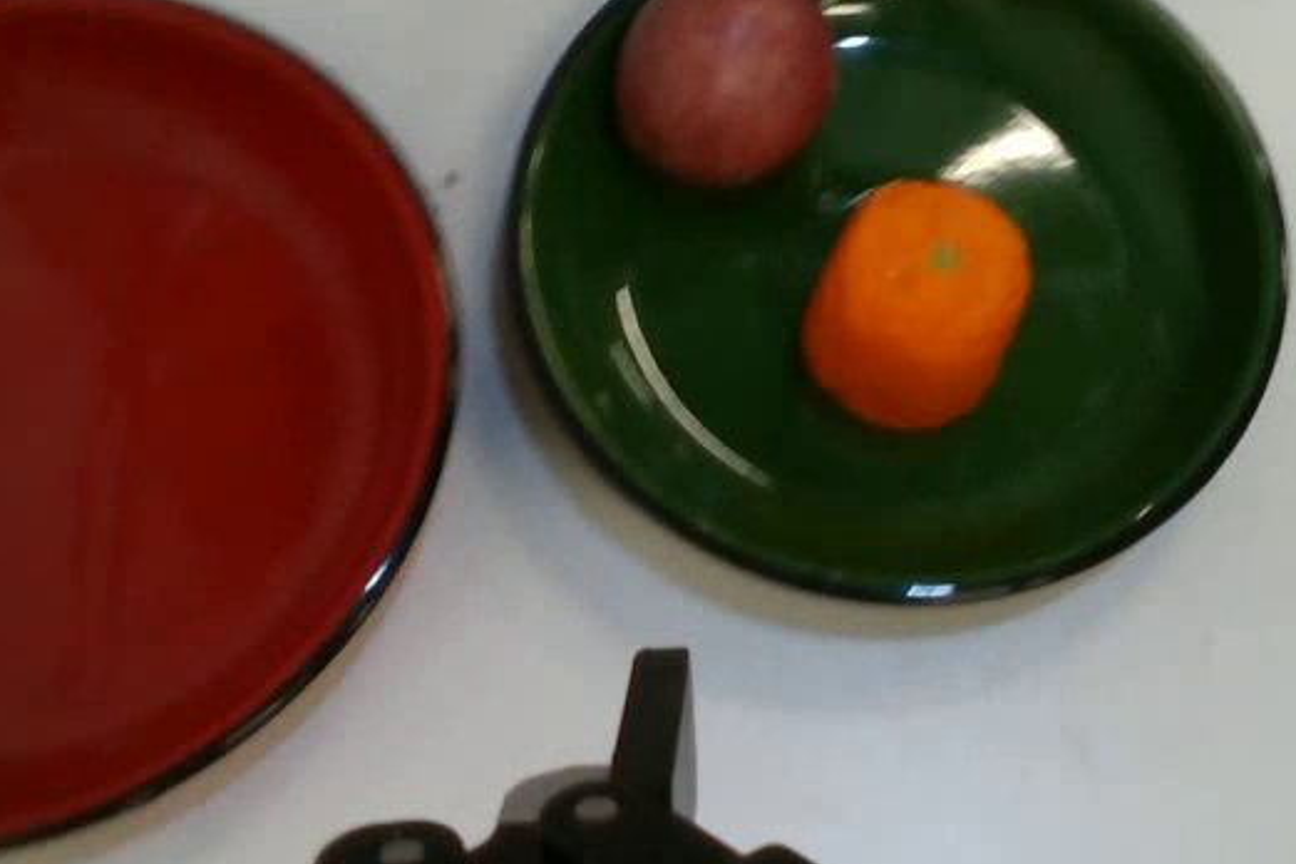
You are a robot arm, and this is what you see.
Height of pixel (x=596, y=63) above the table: 28mm
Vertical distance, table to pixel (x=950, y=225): 51mm
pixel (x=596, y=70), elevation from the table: 27mm
